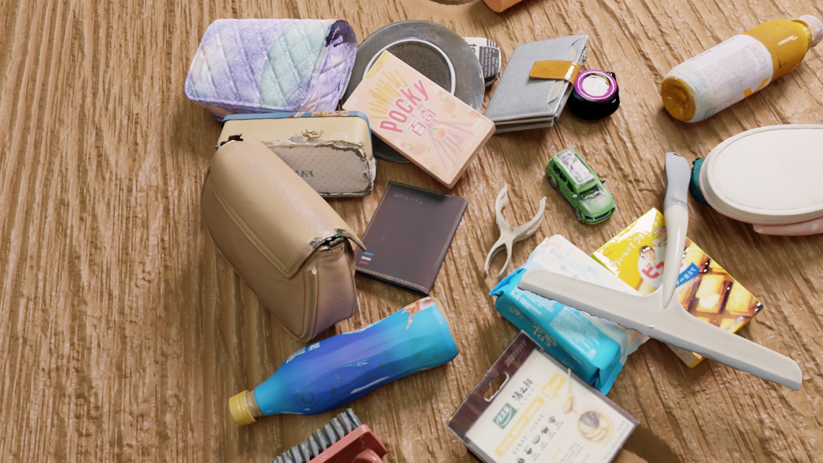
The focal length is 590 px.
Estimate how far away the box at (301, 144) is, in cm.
66.5
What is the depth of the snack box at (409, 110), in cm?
66.5
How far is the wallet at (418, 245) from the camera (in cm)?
64.5
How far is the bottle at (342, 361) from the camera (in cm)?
56.0
